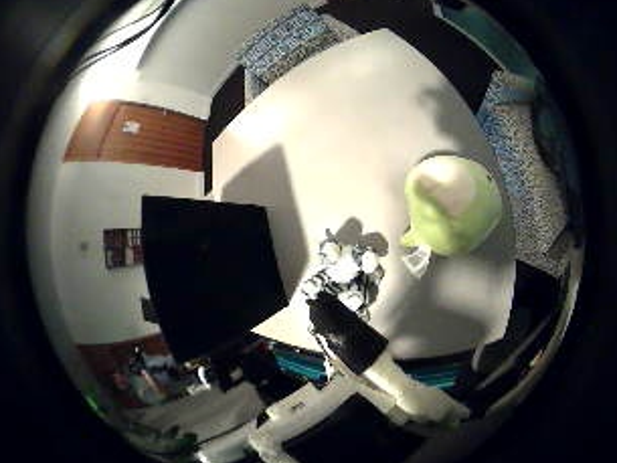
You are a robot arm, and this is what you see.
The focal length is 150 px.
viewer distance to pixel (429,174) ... 130 millimeters
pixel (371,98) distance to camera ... 228 millimeters
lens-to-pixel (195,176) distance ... 2324 millimeters
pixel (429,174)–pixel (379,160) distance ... 128 millimeters
